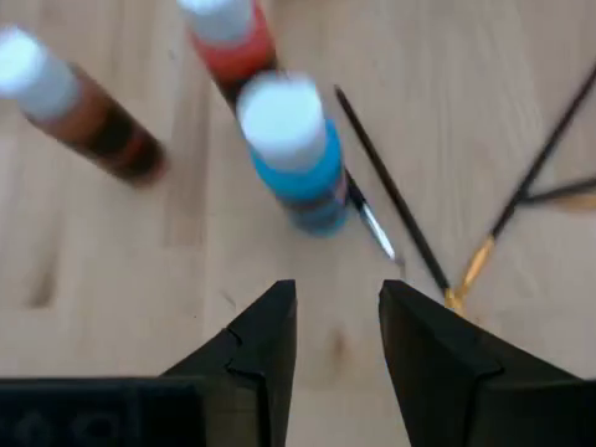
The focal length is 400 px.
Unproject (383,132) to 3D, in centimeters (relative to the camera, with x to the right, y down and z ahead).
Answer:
(4.8, -5.2, 22.7)

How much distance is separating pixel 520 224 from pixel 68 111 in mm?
220

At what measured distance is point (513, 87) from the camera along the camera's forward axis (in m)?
0.22

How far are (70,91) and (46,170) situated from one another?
121 mm

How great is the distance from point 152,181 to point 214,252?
2.49 inches

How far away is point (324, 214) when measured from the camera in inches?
7.31

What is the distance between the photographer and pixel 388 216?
21.4 centimetres

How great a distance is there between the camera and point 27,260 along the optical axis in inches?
9.86

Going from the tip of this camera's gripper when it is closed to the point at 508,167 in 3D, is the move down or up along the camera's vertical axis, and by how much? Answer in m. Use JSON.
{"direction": "up", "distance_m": 0.048}

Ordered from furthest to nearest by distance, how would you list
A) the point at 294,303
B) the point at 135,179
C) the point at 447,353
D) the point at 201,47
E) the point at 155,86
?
the point at 155,86 → the point at 135,179 → the point at 201,47 → the point at 294,303 → the point at 447,353

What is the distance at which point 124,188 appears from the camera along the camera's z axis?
0.823ft

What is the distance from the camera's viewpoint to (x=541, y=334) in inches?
7.29

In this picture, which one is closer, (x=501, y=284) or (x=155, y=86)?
(x=501, y=284)

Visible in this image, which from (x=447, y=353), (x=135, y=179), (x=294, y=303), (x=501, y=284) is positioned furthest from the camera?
(x=135, y=179)

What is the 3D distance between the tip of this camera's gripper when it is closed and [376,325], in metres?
0.10

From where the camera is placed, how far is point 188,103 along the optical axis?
258 mm

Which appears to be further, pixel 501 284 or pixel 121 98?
pixel 121 98

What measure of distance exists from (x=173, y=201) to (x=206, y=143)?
0.04 m

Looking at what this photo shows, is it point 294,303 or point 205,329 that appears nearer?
point 294,303

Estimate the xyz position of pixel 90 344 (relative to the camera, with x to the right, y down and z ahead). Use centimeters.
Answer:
(-11.9, 6.9, 22.7)

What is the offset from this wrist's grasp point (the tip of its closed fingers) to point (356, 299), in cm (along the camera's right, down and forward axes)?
(2.0, 2.1, 9.6)

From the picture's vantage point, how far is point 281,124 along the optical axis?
129 millimetres

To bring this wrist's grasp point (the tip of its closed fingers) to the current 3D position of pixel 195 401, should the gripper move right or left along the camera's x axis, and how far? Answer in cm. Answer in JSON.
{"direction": "left", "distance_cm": 1.9}

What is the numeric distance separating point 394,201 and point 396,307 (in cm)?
13.3

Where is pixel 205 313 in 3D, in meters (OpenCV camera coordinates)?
(-0.051, 0.049, 0.219)

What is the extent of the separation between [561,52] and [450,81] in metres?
0.06

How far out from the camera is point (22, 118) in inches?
11.17
